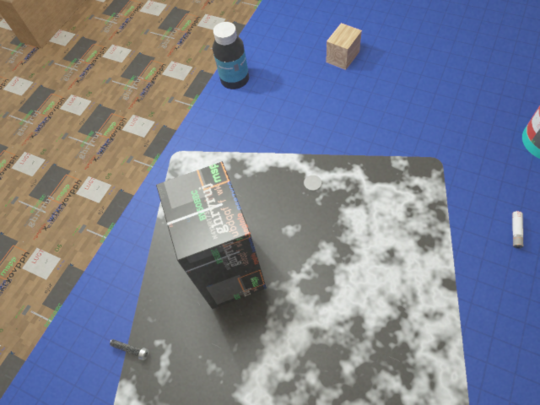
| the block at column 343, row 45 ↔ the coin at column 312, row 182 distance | 21.4 centimeters |
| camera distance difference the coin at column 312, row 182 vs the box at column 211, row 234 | 19.2 centimeters |
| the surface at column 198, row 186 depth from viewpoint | 42.6 centimeters |
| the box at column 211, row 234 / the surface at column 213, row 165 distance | 7.3 centimeters |
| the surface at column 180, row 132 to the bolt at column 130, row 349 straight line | 30.6 centimeters |
